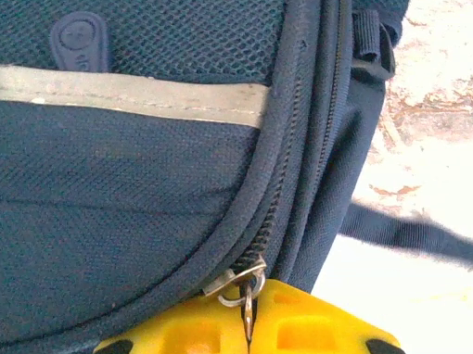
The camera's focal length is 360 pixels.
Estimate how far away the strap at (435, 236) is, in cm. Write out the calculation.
Actual size: about 1.9 cm
Opposite edges: (431, 253), (438, 227)
Size in the image = sqrt((438 - 431)^2 + (253 - 227)^2) = 27 px
Depth = focal length * actual size / size in the image = 360 * 1.9 / 27 = 25.3 cm
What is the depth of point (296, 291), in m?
0.082
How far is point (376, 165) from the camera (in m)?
0.253
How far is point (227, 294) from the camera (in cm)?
8.0
